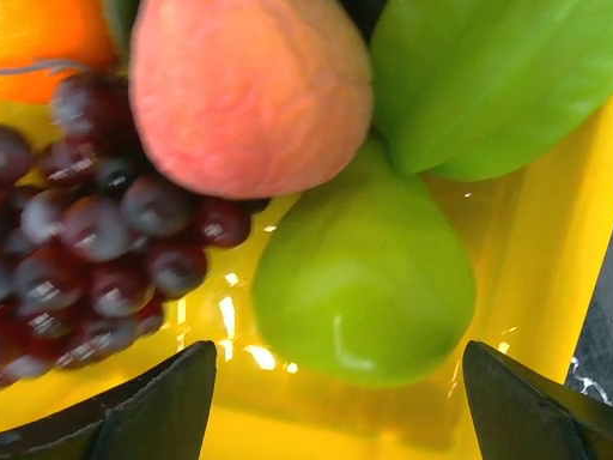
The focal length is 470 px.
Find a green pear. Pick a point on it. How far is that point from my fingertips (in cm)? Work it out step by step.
Where the fingertips would meet: pixel (338, 353), depth ≈ 14.9 cm
Green pear: pixel (363, 294), depth ≈ 13.1 cm
Forward = object depth - fingertip depth = 13.1 - 14.9 = -1.8 cm
Right of the fingertips ≈ 0.7 cm
Down from the fingertips ≈ -1.9 cm
Distance = sqrt(forward^2 + right^2 + down^2) = sqrt((-1.8)^2 + 0.7^2 + (-1.9)^2) = 2.7 cm
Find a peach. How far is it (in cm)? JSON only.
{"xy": [249, 90], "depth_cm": 10.8}
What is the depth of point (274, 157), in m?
0.116
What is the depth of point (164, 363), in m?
0.123
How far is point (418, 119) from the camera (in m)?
0.126
